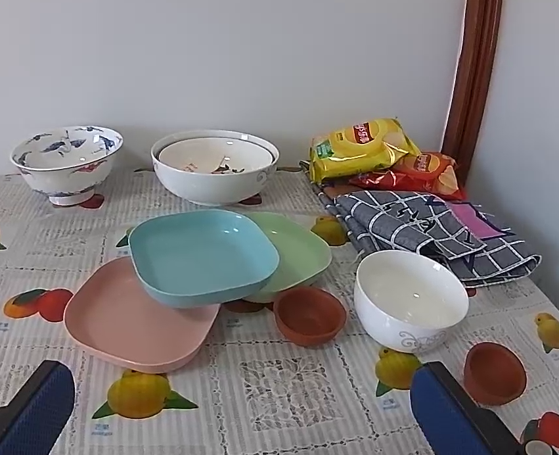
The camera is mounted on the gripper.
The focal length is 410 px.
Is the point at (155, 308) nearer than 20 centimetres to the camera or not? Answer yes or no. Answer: no
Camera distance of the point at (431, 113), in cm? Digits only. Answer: 81.0
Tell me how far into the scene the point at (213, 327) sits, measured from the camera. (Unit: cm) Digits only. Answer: 38.7
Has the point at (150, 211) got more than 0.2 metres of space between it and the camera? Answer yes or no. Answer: yes
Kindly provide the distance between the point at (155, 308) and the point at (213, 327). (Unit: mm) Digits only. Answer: 62
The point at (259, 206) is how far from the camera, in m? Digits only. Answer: 0.612
